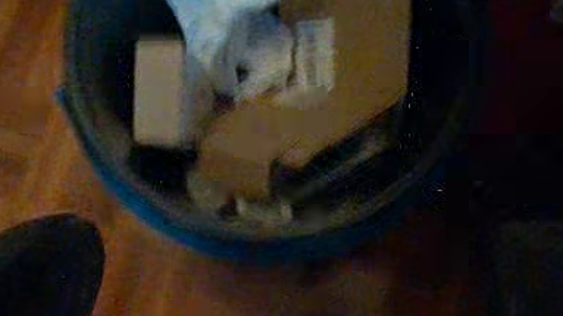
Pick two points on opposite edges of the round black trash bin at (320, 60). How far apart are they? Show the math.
Real size ≈ 28.3 cm
Edge pixels: (67, 38), (480, 75)
Size in pixels = √((480 − 67)² + (75 − 38)²) = 415 px
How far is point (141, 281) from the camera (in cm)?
66.2
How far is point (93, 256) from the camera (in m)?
0.10
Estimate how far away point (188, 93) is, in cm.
49.4
